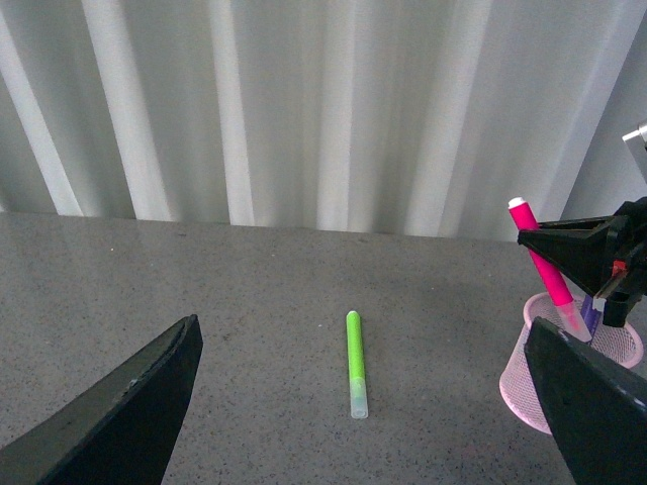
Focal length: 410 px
Q1. Is the pink pen on the left or right of the gripper as seen in the photo?
A1. right

Q2. Looking down the gripper's axis, how far ahead of the tips is the pink pen? Roughly is fine.
A2. about 20 centimetres

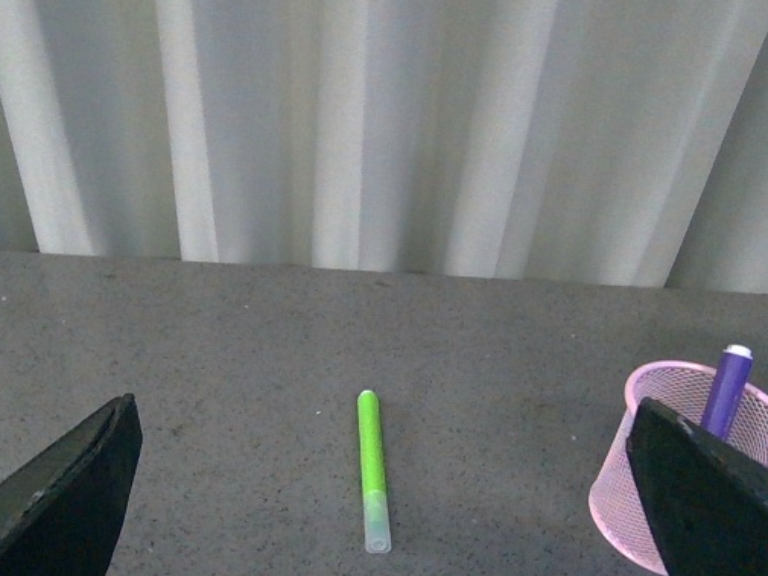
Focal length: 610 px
Q3. Is the purple pen on the left or right of the gripper as seen in the photo?
A3. right

Q4. Looking down the gripper's axis, how far ahead of the tips is the purple pen? Roughly is fine.
A4. about 21 centimetres

